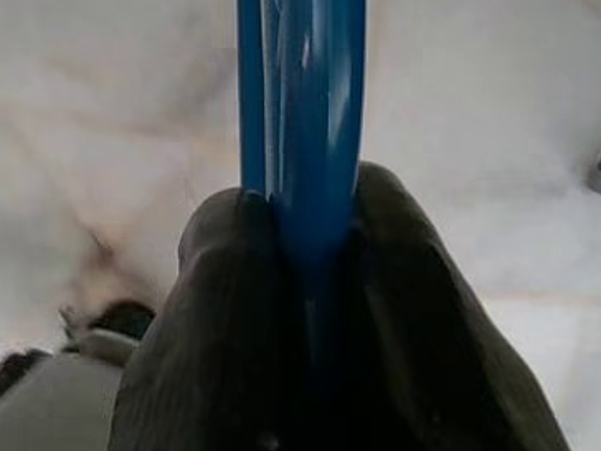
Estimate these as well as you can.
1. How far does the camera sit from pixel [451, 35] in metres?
Close to 0.666m.
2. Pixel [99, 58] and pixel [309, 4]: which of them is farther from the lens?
Pixel [99, 58] is further.
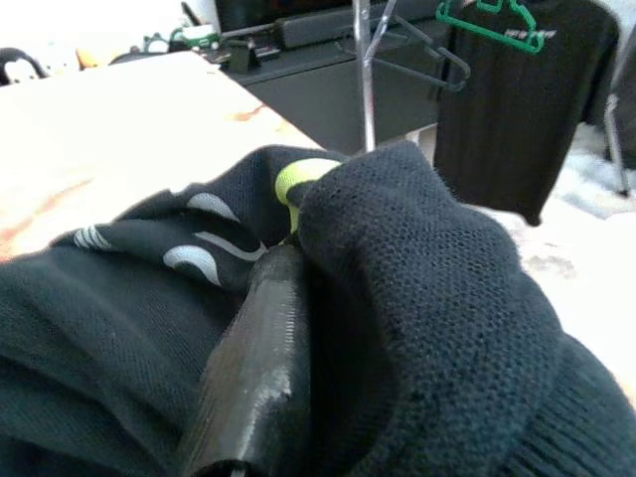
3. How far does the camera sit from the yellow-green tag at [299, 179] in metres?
Close to 0.096m.
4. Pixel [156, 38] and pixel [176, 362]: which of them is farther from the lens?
Pixel [156, 38] is further.
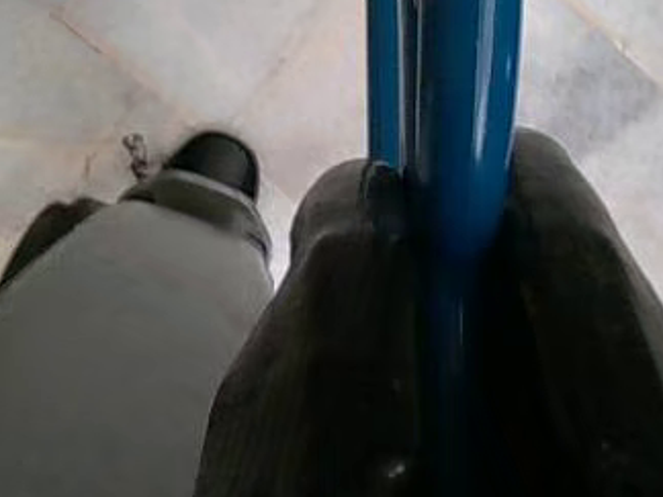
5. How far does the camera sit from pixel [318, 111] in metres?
Close to 0.611m.
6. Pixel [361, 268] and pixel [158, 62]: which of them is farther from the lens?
Pixel [158, 62] is further.
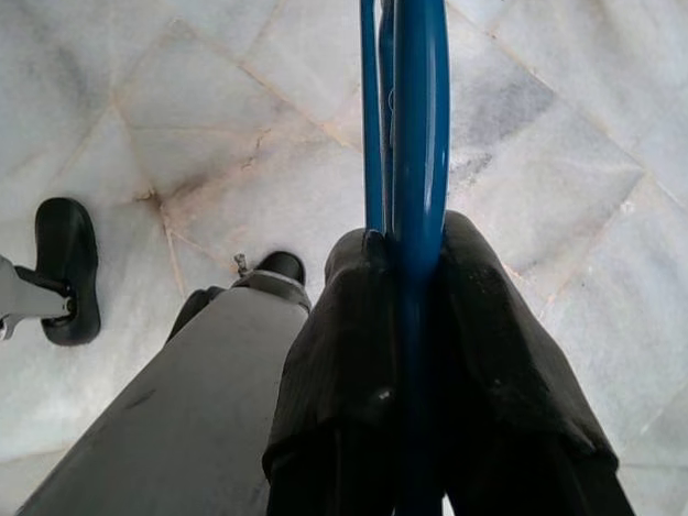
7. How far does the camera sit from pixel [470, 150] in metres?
Close to 0.650m.
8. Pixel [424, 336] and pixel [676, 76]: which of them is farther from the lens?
Pixel [676, 76] is further.
